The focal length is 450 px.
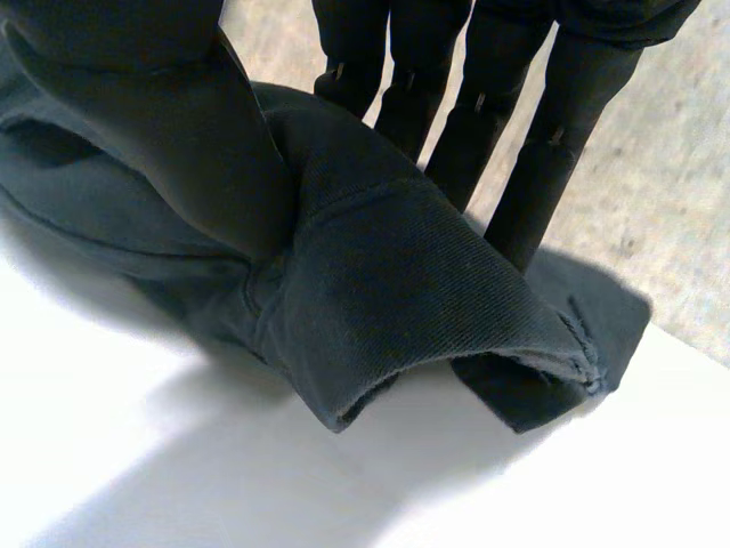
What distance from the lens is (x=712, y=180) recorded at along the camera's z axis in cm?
50.8

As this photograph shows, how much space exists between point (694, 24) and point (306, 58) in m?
0.54

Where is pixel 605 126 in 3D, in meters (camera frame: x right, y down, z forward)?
(0.299, -0.177, 0.546)

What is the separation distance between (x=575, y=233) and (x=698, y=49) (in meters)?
0.23

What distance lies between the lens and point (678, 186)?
524 mm

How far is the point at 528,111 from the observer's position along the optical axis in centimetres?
59.2

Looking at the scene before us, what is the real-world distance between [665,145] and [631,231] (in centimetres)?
10.5

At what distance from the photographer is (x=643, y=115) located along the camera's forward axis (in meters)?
0.53

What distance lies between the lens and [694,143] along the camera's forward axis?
50.8 centimetres

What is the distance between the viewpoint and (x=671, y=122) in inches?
20.27

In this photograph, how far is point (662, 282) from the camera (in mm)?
551

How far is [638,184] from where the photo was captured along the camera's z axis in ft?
1.78

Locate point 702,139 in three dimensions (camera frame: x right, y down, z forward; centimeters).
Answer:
(38.7, -14.8, 50.4)

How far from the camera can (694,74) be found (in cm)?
49.7

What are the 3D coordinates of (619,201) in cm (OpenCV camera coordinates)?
(32.1, -8.5, 55.4)
